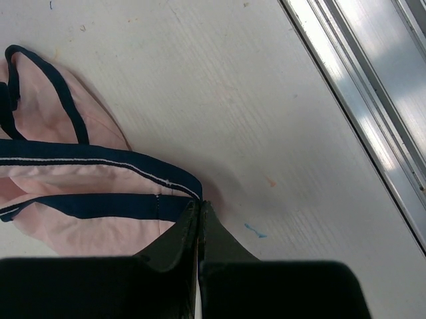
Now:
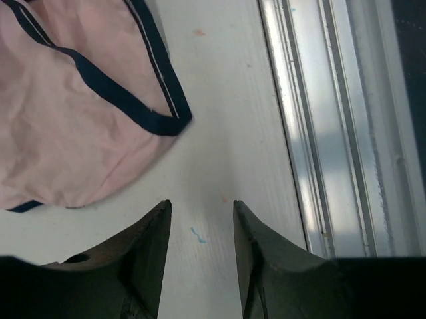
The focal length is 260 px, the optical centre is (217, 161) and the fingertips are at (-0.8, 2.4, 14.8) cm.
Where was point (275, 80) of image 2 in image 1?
[287, 6]
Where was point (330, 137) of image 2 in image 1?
[393, 52]
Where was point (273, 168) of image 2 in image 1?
[322, 124]
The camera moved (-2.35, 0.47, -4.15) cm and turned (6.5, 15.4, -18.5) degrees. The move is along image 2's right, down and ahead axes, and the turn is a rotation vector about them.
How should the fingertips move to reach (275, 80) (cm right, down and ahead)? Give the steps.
In image 1: (287, 6)
Lens distortion: small
Corrected for the turn = (287, 6) rotated by (-6.5, -15.4, 18.5) degrees = (251, 66)
Disparity in x = 251 − 275 = -24 px
Pixels from centre = 251 − 217 = 34 px
Depth = (focal length × move right − pixels from centre × move ahead) / disparity = (260 × (-2.35) − 34 × (-4.15)) / (-24) = (-611 − (-141.1)) / (-24) = -469.9 / (-24) = 19.6 cm
Right of the camera = (x − centre x) × depth / focal length = (275 − 217) × 19.6 / 260 = 4.4 cm
Down from the camera = (y − centre y) × depth / focal length = (80 − 161) × 19.6 / 260 = -6.1 cm
From the fingertips = (right, down, depth) − fingertips = (4.4, -6.1, 19.6) − (-0.8, 2.4, 14.8) = (5.2, -8.5, 4.8) cm
If I closed now, would that point be between the fingertips? no
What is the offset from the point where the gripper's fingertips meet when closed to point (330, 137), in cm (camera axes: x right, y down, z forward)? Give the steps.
In image 1: (393, 52)
Lens distortion: small, but the parallax is too slight for a reliable depth
Estimated depth ≈ 19.1 cm
Right of the camera = (x − centre x) × depth / focal length = (330 − 217) × 19.1 / 260 = 8.3 cm
Down from the camera = (y − centre y) × depth / focal length = (137 − 161) × 19.1 / 260 = -1.8 cm
From the fingertips = (right, down, depth) − fingertips = (8.3, -1.8, 19.1) − (-0.8, 2.4, 14.8) = (9.1, -4.2, 4.3) cm
If I closed now, would that point be between the fingertips? no
